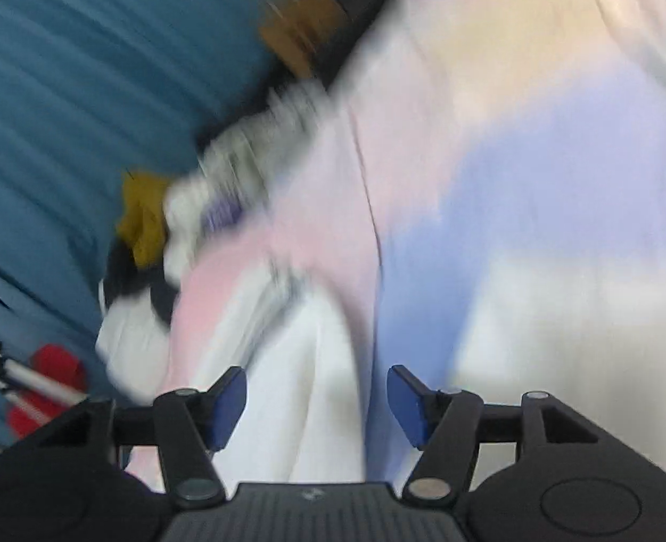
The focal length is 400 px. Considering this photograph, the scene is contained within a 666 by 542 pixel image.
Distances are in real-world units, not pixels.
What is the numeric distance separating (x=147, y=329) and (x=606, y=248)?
1.014 meters

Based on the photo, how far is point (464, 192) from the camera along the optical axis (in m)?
0.265

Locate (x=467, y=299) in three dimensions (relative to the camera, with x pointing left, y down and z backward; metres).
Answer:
(-0.080, 0.017, -0.228)

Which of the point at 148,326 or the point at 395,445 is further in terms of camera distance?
the point at 148,326

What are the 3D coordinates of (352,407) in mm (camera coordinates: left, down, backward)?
(-13, 85, -238)

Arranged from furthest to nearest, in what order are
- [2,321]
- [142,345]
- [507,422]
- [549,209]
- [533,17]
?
1. [2,321]
2. [142,345]
3. [533,17]
4. [549,209]
5. [507,422]

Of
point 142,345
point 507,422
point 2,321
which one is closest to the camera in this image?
point 507,422

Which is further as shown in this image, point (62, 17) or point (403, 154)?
point (62, 17)

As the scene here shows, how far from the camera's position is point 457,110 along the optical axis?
29.9 centimetres

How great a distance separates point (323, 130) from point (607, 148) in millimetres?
320

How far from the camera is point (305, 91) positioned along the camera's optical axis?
1.209 m

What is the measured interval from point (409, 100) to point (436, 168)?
0.104 metres

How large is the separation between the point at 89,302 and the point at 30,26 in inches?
45.59

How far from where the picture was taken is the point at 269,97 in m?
1.370

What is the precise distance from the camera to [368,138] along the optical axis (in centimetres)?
37.6

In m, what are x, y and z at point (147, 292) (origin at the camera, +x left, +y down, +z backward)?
(0.513, 0.057, -1.015)

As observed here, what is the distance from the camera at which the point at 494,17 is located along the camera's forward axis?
0.316m

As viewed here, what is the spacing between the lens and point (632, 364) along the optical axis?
137 mm

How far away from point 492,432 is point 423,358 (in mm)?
153

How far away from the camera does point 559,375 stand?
165mm

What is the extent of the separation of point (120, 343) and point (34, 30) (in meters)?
1.275

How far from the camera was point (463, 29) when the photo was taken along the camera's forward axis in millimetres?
347

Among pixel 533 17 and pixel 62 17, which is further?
pixel 62 17
